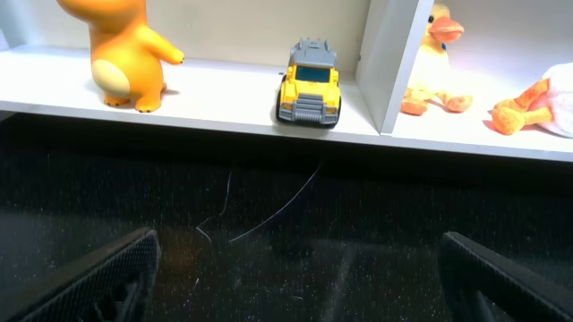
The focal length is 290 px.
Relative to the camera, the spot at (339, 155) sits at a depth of 42.8 cm.
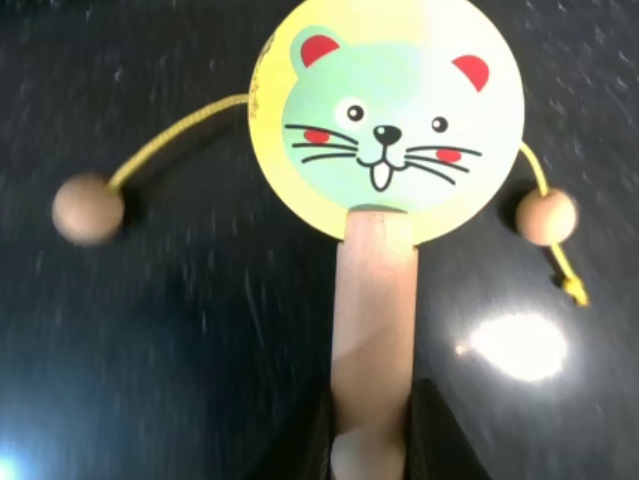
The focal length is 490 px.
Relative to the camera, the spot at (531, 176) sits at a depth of 10.1 cm.
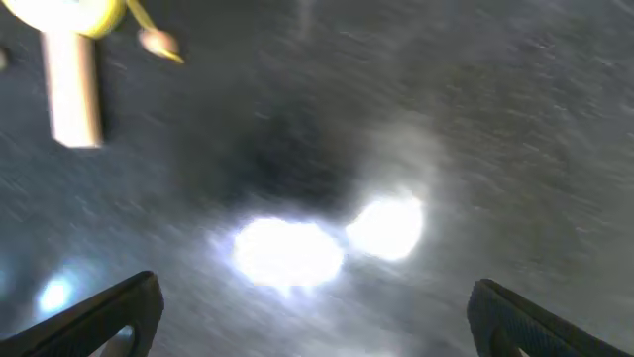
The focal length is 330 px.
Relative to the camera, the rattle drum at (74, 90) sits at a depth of 15.2 cm.
